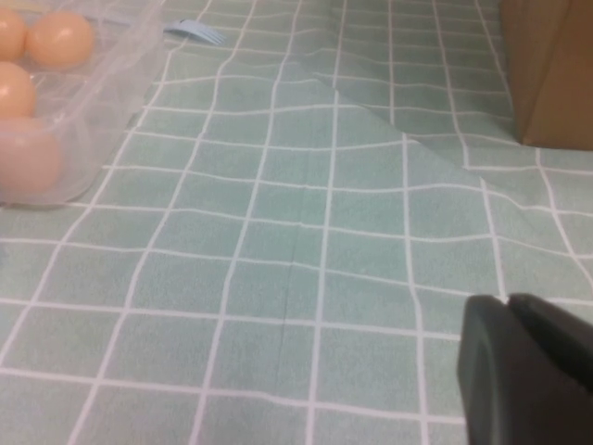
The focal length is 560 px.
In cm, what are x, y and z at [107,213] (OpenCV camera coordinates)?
(-10.8, -0.9, 33.5)

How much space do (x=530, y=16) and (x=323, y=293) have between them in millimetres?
294

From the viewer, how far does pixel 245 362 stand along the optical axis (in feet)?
0.84

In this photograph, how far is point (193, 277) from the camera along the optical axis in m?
0.29

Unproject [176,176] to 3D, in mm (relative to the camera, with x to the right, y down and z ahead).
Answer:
(-73, -34, 363)

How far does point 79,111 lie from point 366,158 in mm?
181

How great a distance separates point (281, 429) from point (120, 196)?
18.4 centimetres

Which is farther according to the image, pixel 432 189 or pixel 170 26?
pixel 170 26

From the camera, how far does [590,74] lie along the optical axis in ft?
1.17

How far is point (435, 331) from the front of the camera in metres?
0.27

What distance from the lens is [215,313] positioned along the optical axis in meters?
0.28

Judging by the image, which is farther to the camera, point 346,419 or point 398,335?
point 398,335

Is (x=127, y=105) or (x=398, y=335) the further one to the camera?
(x=127, y=105)

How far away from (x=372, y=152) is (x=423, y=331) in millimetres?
150

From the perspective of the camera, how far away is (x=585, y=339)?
0.284ft

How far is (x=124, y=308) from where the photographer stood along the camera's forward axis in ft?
0.92

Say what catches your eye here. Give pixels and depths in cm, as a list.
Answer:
- egg box (111, 74): 34.8 cm
- brown box (552, 66): 35.8 cm

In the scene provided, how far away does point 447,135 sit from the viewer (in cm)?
40.7
